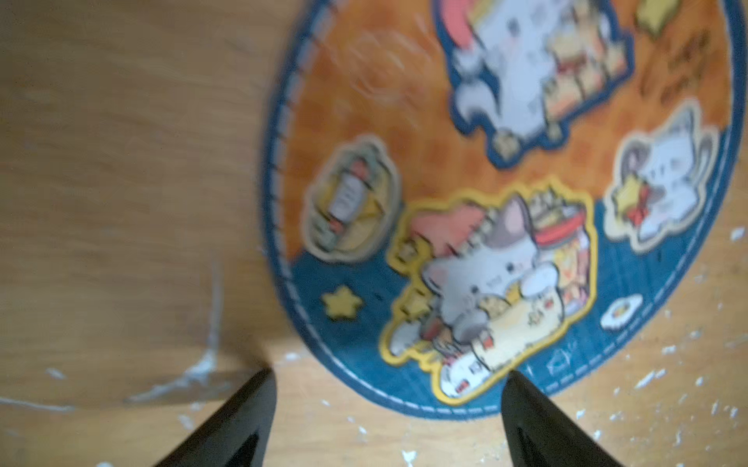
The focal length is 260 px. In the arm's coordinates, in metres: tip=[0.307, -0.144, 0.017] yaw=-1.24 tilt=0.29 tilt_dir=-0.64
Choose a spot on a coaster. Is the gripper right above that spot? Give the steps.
Coaster: pixel (505, 243)
Spot straight below the gripper: (372, 363)
Error right in the image ≈ 0.049 m
Error up in the image ≈ 0.044 m
Image right, in the arm's axes = (cos(yaw), sin(yaw)) = (cos(-1.24), sin(-1.24)) = (0.325, -0.946)
Image up, in the arm's axes = (-sin(yaw), cos(yaw)) = (0.946, 0.325)
Move = error right * image right + error up * image up = 0.049 * (0.325, -0.946) + 0.044 * (0.946, 0.325) = (0.058, -0.032) m
Target = tip + move = (0.307, -0.144) + (0.058, -0.032) = (0.365, -0.176) m
Distance to move = sqrt(0.058^2 + (-0.032)^2) = 0.066 m
Lined up (within 0.02 m)? 0.066 >= 0.02, so no
